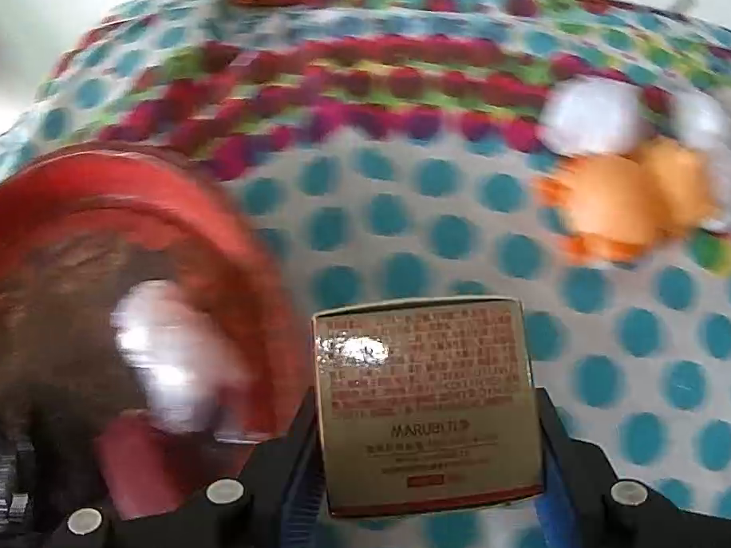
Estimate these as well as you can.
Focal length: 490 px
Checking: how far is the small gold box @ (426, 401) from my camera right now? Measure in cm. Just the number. 9
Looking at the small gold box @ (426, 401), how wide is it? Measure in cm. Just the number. 4
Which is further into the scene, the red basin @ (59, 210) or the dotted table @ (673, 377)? red basin
